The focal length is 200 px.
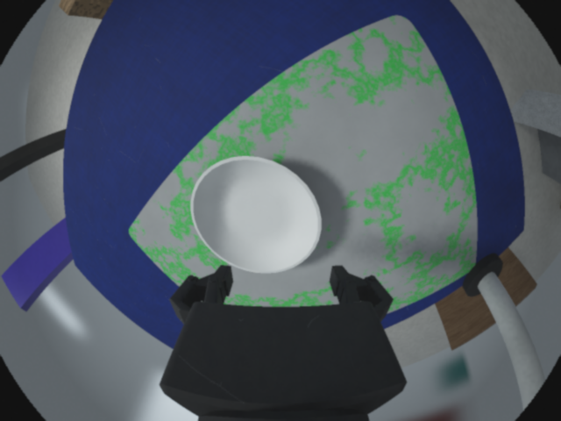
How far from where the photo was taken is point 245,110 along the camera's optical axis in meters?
0.158

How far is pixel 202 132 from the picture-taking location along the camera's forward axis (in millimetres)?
172

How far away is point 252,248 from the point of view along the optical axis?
22.3 cm

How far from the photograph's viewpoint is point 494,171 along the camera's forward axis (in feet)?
0.433

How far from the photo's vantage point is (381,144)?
15.4cm

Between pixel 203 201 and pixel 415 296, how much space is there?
333 mm

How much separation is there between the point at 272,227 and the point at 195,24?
0.231 metres

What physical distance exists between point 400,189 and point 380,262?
0.321 feet

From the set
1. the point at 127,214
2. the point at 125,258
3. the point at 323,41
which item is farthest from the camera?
the point at 125,258

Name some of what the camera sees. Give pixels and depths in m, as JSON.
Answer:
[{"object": "bowl", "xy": [255, 214], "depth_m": 0.204}]

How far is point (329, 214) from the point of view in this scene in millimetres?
196

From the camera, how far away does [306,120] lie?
0.510 feet

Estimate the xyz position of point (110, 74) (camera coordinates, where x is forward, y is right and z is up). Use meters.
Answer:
(0.141, -0.224, 0.179)

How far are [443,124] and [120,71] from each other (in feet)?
1.208

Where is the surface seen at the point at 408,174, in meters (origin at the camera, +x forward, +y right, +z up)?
(0.162, 0.126, 0.035)

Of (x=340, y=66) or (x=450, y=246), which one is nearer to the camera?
(x=340, y=66)

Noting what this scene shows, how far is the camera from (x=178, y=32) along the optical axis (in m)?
0.120

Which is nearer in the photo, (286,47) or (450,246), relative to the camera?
(286,47)
